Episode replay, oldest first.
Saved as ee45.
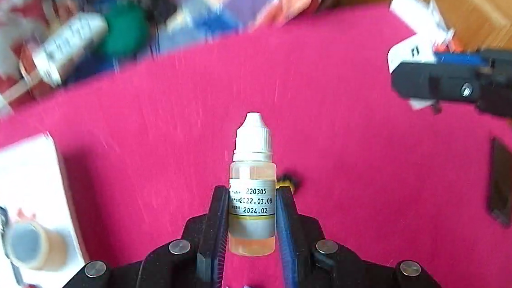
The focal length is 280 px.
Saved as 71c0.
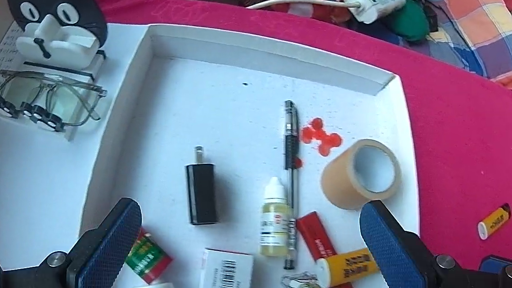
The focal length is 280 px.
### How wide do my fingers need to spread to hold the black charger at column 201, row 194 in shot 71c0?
2 cm.

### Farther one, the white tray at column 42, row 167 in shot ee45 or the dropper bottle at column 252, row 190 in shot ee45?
The white tray.

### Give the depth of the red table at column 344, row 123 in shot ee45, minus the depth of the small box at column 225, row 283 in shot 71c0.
17 cm.

